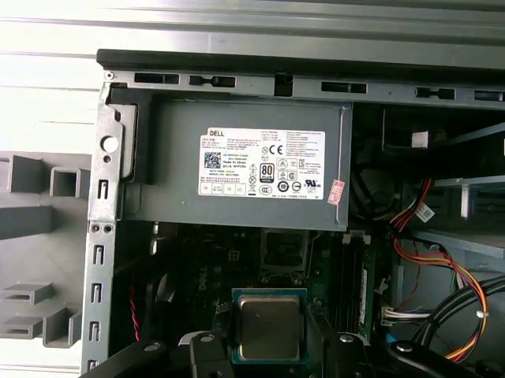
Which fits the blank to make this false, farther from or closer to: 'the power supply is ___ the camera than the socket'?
farther from
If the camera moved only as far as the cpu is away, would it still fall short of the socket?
yes
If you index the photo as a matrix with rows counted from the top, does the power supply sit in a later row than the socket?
no
